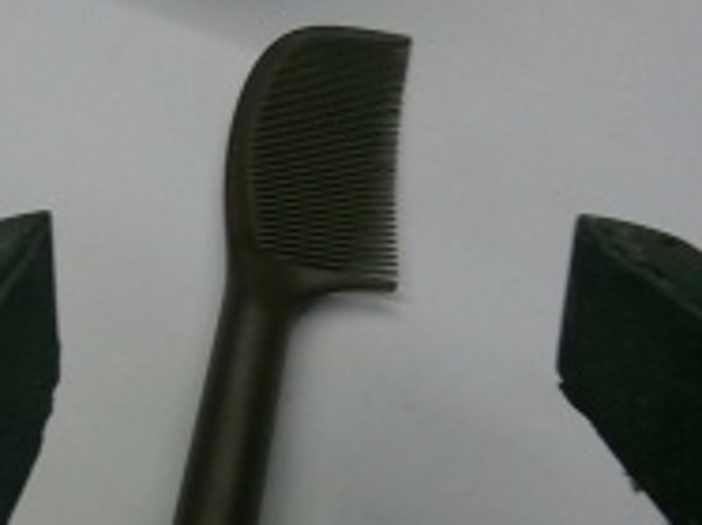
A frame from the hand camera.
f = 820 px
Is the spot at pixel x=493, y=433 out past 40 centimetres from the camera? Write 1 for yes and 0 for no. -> 0
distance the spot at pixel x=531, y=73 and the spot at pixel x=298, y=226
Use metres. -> approximately 0.10 metres
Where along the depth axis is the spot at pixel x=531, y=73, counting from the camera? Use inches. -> approximately 11 inches
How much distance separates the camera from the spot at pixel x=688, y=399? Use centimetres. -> approximately 8 centimetres
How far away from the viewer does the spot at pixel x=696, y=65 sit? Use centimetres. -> approximately 28 centimetres
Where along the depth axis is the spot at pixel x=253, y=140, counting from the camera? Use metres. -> approximately 0.25 metres
